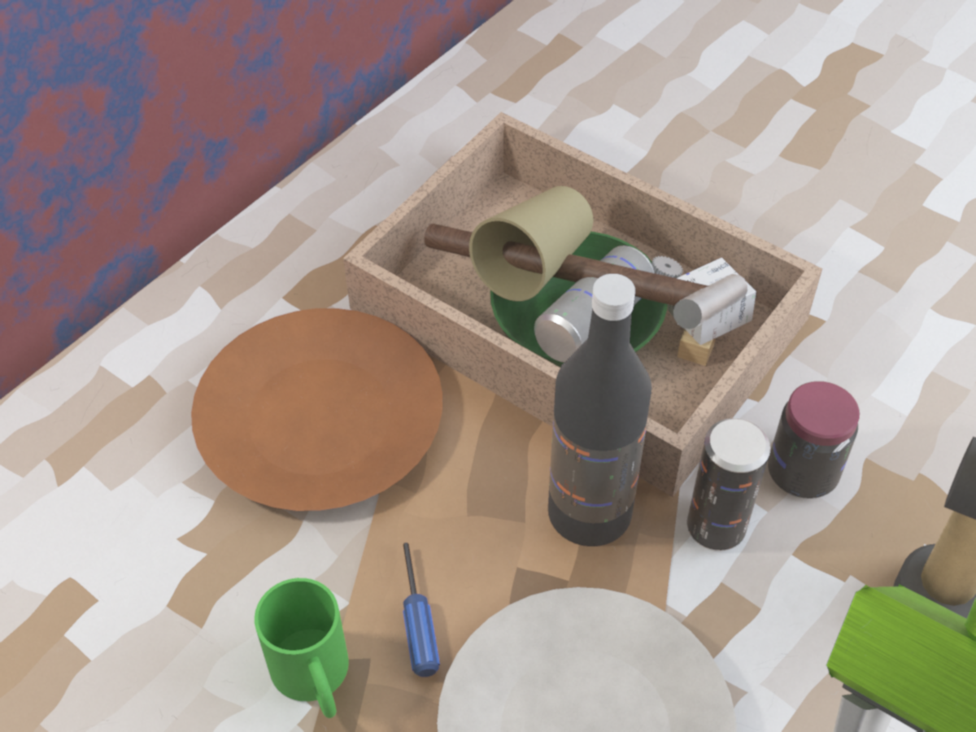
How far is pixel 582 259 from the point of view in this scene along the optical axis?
125.3 cm

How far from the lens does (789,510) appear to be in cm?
119.8

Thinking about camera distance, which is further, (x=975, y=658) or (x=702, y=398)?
(x=702, y=398)

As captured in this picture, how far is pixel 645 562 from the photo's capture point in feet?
3.819

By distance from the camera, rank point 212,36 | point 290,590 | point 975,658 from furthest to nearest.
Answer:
point 212,36 → point 290,590 → point 975,658

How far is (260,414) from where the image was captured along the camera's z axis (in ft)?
4.127

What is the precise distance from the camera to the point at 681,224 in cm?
133.7

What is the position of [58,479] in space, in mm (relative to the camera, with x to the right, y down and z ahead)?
(-393, 104, 1220)

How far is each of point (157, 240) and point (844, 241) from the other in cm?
73.4

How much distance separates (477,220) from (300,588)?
0.503 meters

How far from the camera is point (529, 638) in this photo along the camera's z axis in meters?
1.108

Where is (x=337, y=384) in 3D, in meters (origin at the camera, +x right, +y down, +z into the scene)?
(-0.144, 0.018, 1.279)

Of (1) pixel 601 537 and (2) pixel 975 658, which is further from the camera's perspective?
(1) pixel 601 537

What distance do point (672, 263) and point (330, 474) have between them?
390mm

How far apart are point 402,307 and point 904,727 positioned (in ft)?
1.906

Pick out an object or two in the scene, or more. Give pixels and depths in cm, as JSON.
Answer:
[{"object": "jar", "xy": [813, 439], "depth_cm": 113.3}, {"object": "plate", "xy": [316, 409], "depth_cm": 126.1}]

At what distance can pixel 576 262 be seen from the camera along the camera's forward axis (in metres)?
1.251

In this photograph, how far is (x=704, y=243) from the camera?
4.377ft
